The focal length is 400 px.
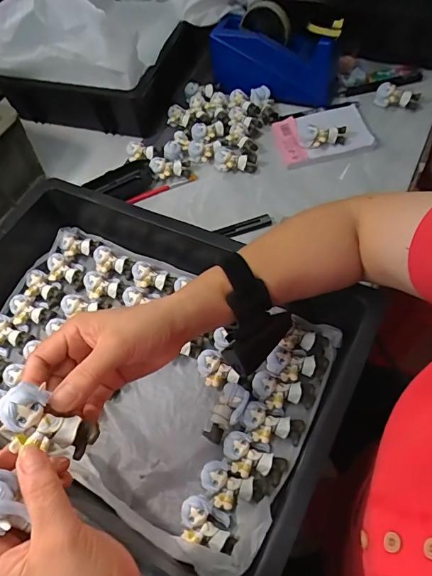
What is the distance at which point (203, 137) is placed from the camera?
581 mm

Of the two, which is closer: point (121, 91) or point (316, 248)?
point (316, 248)

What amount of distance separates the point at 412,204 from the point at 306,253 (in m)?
0.089

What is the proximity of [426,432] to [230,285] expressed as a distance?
17.0cm

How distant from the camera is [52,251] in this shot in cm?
52.2

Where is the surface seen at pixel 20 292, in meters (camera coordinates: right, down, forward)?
(-0.245, 0.005, 0.498)

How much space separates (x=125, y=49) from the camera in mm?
513

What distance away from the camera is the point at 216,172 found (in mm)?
567

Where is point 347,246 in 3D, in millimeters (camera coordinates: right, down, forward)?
(111, -34, 344)

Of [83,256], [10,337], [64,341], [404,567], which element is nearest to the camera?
[404,567]

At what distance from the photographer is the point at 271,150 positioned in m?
0.559

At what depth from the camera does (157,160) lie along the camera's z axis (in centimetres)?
57.4

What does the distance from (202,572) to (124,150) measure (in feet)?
1.824

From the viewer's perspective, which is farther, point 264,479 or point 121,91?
point 121,91

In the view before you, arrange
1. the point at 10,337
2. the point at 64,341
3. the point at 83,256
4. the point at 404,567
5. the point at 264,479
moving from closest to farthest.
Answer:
1. the point at 404,567
2. the point at 64,341
3. the point at 264,479
4. the point at 10,337
5. the point at 83,256

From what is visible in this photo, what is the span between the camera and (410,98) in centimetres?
53.0

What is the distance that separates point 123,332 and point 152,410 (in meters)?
0.180

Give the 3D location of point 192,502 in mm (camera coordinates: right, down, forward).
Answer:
(-21, 192, 355)

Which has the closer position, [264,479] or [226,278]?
[226,278]

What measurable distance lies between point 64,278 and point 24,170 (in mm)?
193

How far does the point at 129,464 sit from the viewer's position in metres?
0.392

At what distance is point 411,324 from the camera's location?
0.385m

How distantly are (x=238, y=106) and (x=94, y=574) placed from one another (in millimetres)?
551
